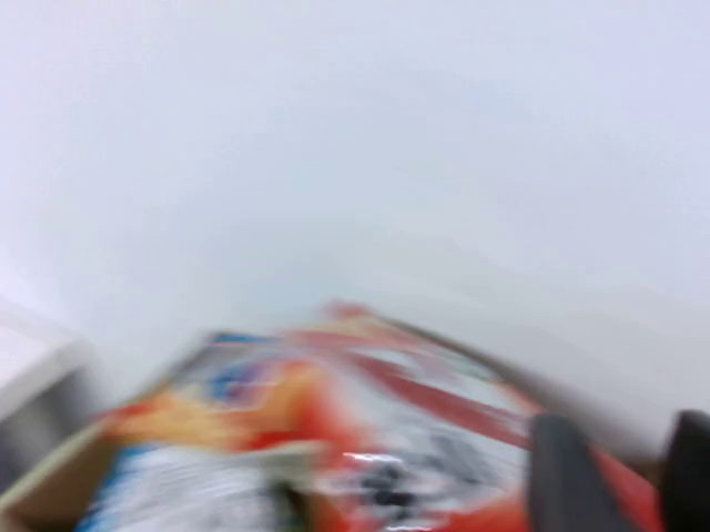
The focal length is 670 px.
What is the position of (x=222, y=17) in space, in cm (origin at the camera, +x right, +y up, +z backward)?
(-7.5, 15.2, -38.9)

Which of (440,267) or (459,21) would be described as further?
(440,267)

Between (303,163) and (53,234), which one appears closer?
(303,163)

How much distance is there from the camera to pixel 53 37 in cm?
48.0

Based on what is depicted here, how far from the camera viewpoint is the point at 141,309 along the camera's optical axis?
0.60 metres

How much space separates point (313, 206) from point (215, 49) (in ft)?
0.36

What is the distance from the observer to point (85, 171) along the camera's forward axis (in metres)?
0.53

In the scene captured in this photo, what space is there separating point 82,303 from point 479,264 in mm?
433

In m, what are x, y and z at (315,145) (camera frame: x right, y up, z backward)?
(-0.022, 0.079, -0.394)

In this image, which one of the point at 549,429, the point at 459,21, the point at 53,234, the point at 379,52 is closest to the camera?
the point at 549,429

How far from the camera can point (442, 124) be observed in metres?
0.34

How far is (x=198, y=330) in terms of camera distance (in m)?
0.56

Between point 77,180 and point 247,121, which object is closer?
point 247,121

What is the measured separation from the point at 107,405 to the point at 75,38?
414 millimetres

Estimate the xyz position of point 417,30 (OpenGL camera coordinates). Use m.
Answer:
(0.031, 0.121, -0.326)

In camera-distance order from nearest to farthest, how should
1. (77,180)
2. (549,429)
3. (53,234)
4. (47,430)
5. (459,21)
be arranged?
1. (549,429)
2. (459,21)
3. (77,180)
4. (53,234)
5. (47,430)

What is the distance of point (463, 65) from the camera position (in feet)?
1.05

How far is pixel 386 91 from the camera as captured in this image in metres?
0.35

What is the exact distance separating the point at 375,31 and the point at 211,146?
0.15 meters

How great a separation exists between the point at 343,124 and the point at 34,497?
1.052 ft

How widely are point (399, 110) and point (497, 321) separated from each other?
13.3cm

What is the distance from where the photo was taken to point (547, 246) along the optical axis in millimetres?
345

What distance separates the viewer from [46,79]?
50.8cm
